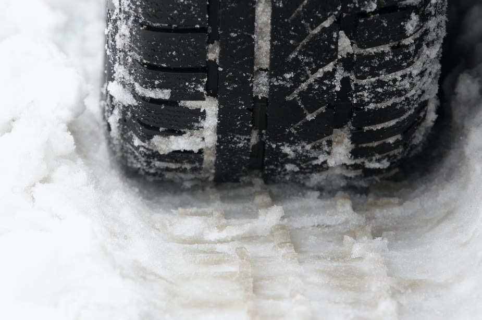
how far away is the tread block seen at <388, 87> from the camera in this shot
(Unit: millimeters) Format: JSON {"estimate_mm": 514}
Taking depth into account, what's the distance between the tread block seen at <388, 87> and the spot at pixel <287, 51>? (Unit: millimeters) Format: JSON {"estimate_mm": 68}
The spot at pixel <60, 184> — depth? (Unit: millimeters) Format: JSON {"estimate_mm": 527}
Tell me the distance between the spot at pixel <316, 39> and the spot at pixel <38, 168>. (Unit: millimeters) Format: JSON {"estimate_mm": 182}
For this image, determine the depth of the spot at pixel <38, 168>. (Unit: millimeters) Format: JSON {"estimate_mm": 522}
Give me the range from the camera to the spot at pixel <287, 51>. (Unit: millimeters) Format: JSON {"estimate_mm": 491}
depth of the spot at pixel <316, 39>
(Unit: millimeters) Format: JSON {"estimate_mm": 487}
